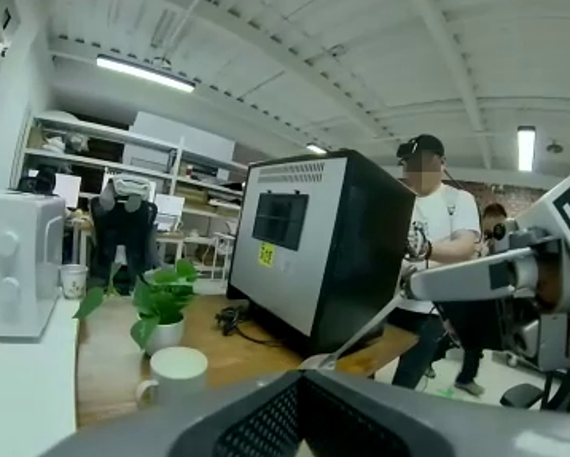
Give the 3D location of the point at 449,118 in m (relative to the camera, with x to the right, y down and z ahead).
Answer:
(2.169, -1.531, 2.745)

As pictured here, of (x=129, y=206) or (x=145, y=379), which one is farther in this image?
(x=129, y=206)

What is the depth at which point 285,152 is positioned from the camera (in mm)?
4907

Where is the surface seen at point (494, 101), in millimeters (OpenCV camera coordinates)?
(2361, -1548, 2101)

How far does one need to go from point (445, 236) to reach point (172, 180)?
3.126 metres

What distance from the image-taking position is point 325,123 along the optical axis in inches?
153.73

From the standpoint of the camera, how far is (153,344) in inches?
15.82

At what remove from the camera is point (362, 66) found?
2.382 m

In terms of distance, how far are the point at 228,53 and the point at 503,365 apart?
486.0 cm

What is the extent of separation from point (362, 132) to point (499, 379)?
3933 mm

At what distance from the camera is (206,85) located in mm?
3328

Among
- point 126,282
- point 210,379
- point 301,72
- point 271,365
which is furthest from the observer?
point 301,72

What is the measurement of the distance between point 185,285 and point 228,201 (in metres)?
3.396

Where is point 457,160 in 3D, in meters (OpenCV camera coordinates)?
(2.974, -1.268, 3.624)

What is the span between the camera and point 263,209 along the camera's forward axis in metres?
0.690

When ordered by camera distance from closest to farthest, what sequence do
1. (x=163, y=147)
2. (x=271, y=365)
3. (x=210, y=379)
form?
(x=210, y=379) < (x=271, y=365) < (x=163, y=147)

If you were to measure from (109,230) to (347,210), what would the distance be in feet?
6.081

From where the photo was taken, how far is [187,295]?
44.4 cm

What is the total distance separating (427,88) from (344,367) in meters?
3.099

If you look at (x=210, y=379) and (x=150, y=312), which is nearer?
(x=210, y=379)

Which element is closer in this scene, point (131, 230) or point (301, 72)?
point (131, 230)

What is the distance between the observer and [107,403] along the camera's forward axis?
0.263m

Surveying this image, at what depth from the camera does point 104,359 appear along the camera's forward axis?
0.363m
